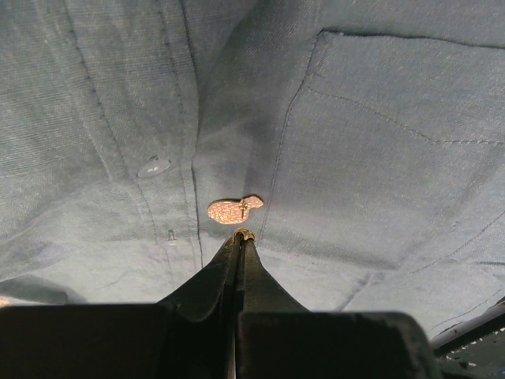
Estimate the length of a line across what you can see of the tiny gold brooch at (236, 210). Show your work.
Physical span ≈ 3.0 cm
Opposite edges: (208, 215), (261, 206)
Span in pixels = sqrt((261 - 208)^2 + (215 - 206)^2) = 54 px
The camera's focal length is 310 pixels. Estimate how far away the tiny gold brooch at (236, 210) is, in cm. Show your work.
Distance from the camera = focal length * physical span / span in pixels = 310 * 3.0 / 54 = 17.2 cm
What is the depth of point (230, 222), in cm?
17.5
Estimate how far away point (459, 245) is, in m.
0.167
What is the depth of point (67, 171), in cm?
7.8
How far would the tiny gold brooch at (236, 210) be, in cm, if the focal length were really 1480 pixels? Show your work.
Distance from the camera = focal length * physical span / span in pixels = 1480 * 3.0 / 54 = 82.2 cm
